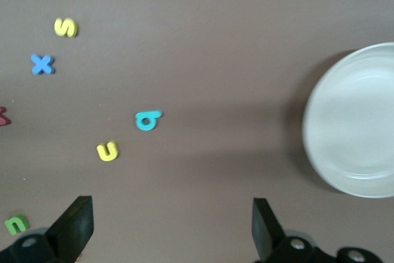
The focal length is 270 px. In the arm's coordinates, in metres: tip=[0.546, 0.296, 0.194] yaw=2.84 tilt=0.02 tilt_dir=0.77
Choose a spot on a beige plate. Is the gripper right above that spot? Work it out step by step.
Beige plate: pixel (363, 120)
Where the gripper would land: (184, 130)
Error right in the image ≈ 0.235 m
Error up in the image ≈ 0.012 m
Image right, in the arm's axes = (cos(yaw), sin(yaw)) = (cos(2.84), sin(2.84)) = (-0.955, 0.297)
Image up, in the arm's axes = (-sin(yaw), cos(yaw)) = (-0.297, -0.955)
Move = error right · image right + error up · image up = 0.235 · (-0.955, 0.297) + 0.012 · (-0.297, -0.955) = (-0.228, 0.058) m
Goal = tip + move = (0.546, 0.296) + (-0.228, 0.058) = (0.318, 0.354) m
Distance to move = √((-0.228)² + 0.058²) = 0.235 m
Lined up (within 0.02 m)? 0.235 ≥ 0.02, so no
